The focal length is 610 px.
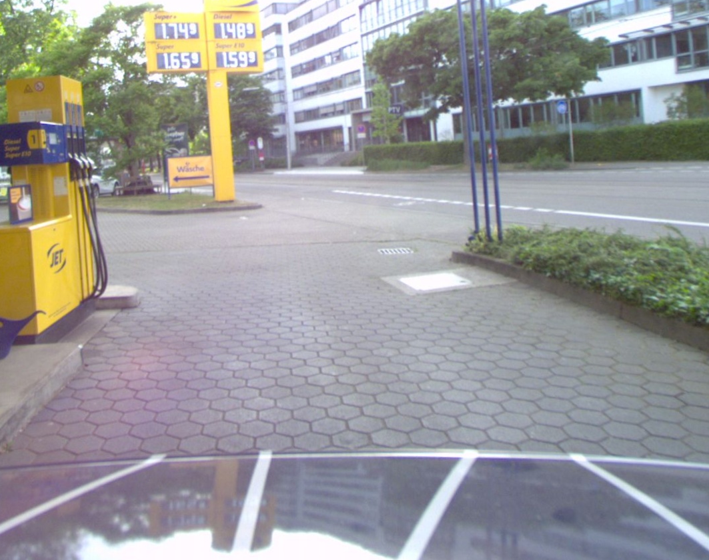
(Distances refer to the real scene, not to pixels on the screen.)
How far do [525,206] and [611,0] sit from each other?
96.4 ft

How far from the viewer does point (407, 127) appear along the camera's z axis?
60.0 metres

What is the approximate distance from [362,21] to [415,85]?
1201 inches

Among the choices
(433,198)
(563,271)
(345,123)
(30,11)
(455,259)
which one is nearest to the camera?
(563,271)

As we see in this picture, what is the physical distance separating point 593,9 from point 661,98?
7.29 m

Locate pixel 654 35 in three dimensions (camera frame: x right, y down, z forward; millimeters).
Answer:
(17829, -14686, 37027)

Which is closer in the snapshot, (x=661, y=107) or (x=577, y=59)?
(x=577, y=59)

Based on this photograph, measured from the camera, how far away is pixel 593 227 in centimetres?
1319

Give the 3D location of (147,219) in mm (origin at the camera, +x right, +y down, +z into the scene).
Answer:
(-6337, -1765, 17890)

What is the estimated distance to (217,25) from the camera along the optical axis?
19.0 metres

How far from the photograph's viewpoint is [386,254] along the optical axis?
10777mm

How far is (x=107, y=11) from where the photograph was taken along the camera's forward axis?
2339cm

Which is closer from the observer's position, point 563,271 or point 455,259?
point 563,271

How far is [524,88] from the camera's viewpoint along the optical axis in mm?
29617

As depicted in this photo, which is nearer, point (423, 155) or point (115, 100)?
point (115, 100)

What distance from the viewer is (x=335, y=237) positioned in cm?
1285

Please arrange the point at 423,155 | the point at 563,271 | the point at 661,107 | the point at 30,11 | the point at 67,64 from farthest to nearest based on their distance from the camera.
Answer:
the point at 30,11 > the point at 423,155 > the point at 661,107 > the point at 67,64 > the point at 563,271

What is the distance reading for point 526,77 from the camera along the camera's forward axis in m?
31.4

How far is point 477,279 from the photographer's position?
818 centimetres

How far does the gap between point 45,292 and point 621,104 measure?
48227mm

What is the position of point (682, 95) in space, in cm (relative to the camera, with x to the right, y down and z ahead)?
(1922, -1112, 3764)

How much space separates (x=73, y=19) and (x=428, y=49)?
42.0 meters

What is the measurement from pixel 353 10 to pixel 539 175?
44.4m
